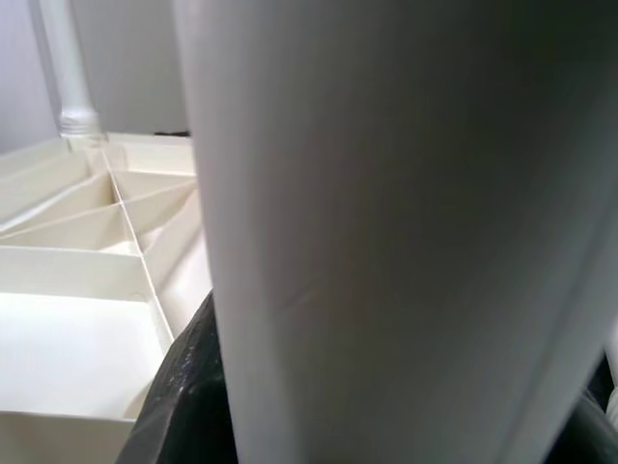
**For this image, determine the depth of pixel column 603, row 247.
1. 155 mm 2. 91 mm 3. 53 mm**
3

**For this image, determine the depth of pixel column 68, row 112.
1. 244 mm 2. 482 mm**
2

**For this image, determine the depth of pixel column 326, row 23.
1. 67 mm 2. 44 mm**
2

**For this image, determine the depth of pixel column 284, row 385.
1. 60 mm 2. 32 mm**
1

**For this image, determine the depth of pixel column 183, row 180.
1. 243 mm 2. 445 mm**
2

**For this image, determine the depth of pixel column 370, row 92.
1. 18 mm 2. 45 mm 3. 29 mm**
2

